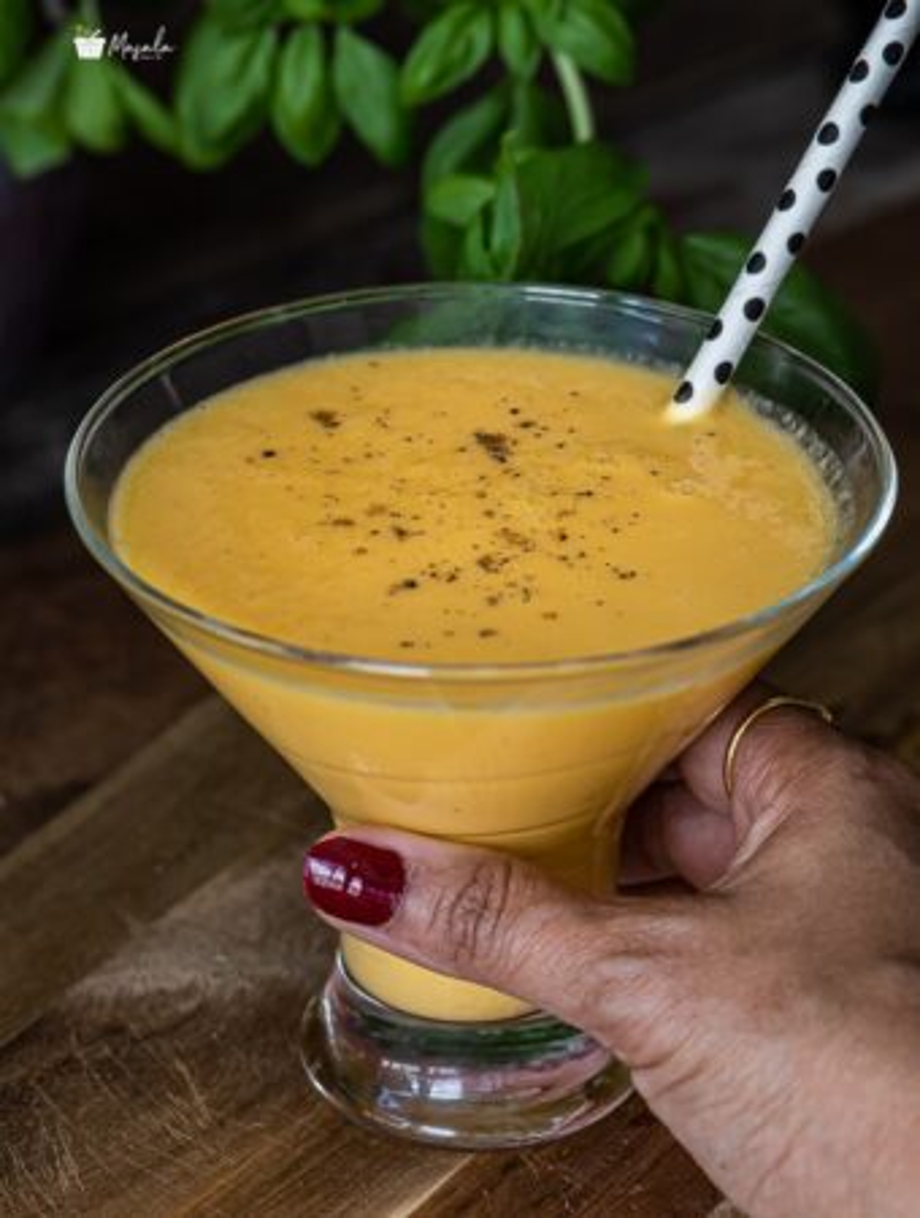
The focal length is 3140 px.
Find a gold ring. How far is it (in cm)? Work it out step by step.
Pixel: (750, 721)
Edges: (723, 764), (805, 699)
Size in pixels = √((805 - 723)² + (764 - 699)²) = 105 px
True size ≈ 1.5 cm
Depth = focal length · true size / size in pixels = 3140 · 1.5 / 105 = 44.9 cm
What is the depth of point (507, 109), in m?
0.521
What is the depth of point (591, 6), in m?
0.496
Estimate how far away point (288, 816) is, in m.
0.496
